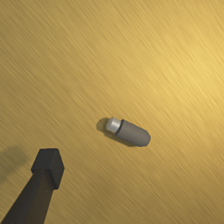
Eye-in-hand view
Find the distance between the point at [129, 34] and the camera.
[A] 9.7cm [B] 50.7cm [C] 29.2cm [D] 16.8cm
[C]

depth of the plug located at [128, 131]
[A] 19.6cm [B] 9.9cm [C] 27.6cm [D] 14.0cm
[C]

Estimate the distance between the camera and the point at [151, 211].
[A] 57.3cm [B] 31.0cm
[B]

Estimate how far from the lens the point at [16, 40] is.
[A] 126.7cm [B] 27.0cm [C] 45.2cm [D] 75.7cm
[B]

